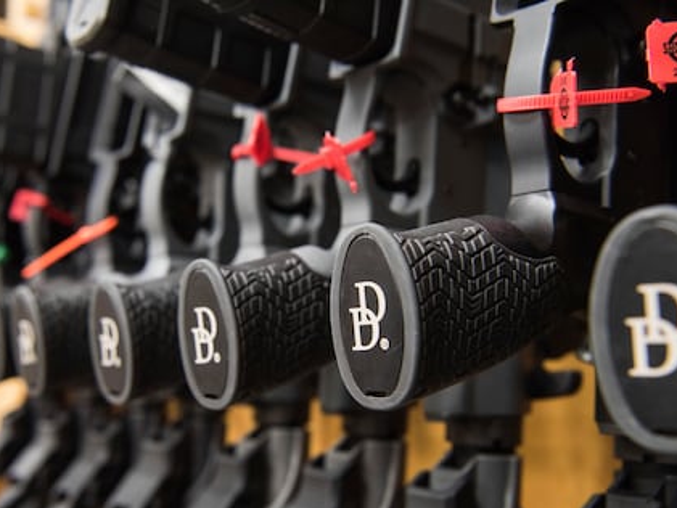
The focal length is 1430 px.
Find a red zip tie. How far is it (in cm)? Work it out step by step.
Pixel: (570, 98)
Edge pixels: (497, 105), (648, 90)
Size in pixels = √((648 − 497)² + (105 − 90)²) = 152 px
Physical size ≈ 4.9 cm
Depth = focal length × physical size ÷ size in pixels = 1430 × 4.9 ÷ 152 = 46.1 cm
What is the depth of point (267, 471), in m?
0.681
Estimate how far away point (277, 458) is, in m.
0.677
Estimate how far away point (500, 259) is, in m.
0.436
